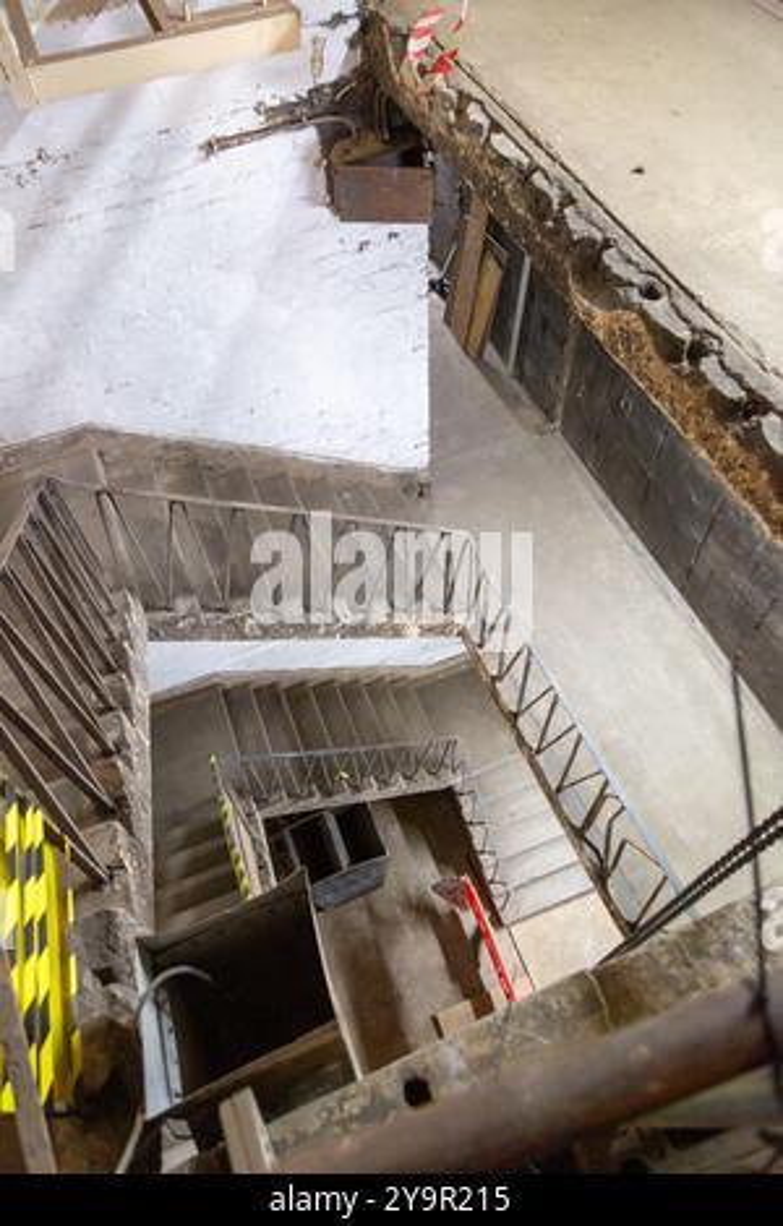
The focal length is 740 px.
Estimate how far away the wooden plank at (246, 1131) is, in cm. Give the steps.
Edges: (237, 1092), (258, 1173)
Actual size ~ 19.3 cm
Size in the image = sqrt((258 - 237)**2 + (1173 - 1092)**2) = 84 px
Depth = focal length * actual size / size in the image = 740 * 19.3 / 84 = 170.0 cm
